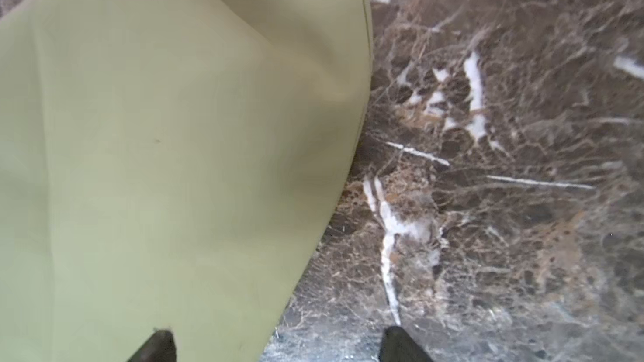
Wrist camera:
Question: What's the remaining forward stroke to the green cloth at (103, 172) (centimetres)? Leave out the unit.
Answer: 8.9

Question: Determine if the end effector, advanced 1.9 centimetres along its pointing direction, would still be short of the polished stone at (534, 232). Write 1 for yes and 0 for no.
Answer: 1

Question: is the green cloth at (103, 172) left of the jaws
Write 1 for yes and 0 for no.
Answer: 1

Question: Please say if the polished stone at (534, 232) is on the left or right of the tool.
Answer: right

